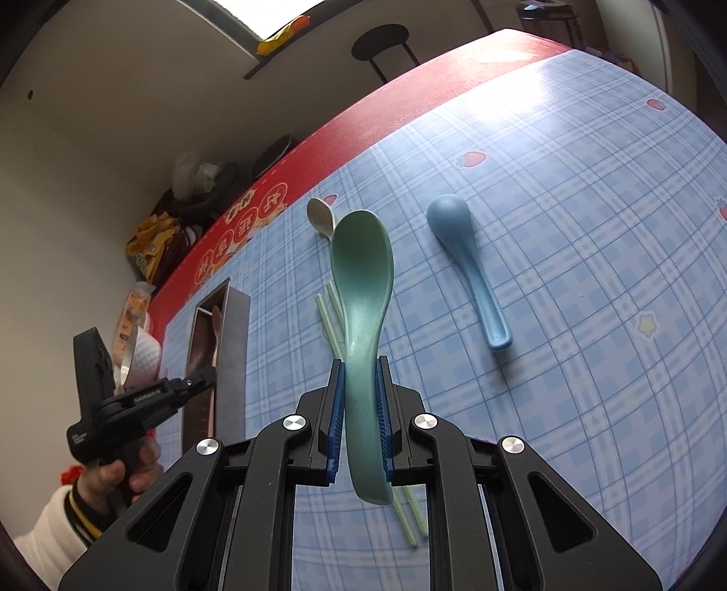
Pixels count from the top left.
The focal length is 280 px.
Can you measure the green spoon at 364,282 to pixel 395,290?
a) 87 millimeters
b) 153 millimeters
a
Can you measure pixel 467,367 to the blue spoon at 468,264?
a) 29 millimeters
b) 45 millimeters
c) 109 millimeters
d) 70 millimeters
d
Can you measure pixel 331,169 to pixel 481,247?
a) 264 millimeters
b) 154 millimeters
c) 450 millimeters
a
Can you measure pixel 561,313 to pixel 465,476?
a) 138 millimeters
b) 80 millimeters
a
